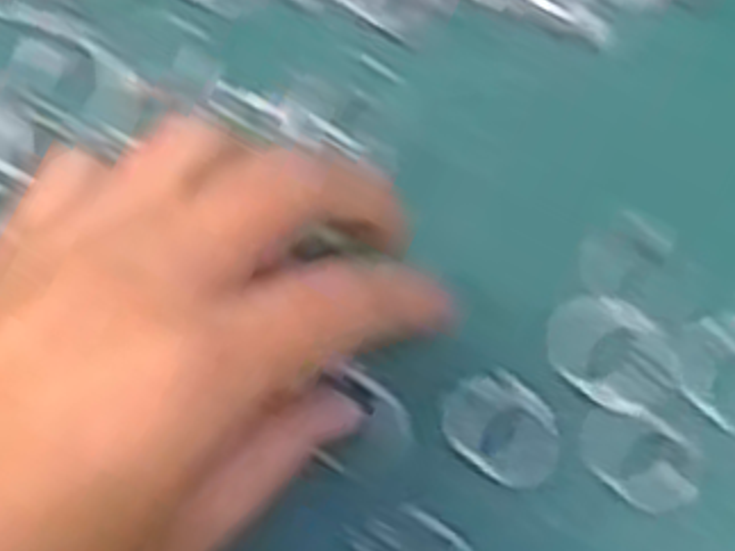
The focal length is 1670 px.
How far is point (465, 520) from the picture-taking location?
1.162ft

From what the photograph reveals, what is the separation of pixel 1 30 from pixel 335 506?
0.132m

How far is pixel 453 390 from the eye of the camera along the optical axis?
36.2 centimetres

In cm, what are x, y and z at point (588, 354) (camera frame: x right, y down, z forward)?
(4.9, 1.7, 36.8)

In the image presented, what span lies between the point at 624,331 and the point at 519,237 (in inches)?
1.23

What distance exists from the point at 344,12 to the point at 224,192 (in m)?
0.101

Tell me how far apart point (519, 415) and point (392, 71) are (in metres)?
0.083

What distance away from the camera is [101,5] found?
38.0 cm

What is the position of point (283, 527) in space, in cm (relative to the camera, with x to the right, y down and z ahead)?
(-1.8, 5.3, 34.6)

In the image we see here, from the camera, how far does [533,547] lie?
13.98 inches

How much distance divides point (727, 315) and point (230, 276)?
0.138 metres

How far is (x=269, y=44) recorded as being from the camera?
1.235ft

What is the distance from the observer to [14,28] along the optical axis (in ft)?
1.242

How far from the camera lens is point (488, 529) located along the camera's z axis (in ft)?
1.164

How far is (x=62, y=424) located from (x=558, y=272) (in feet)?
0.469

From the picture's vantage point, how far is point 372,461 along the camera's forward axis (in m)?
0.354

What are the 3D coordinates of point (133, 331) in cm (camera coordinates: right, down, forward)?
(-3.8, 0.9, 27.0)

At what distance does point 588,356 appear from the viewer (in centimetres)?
36.8
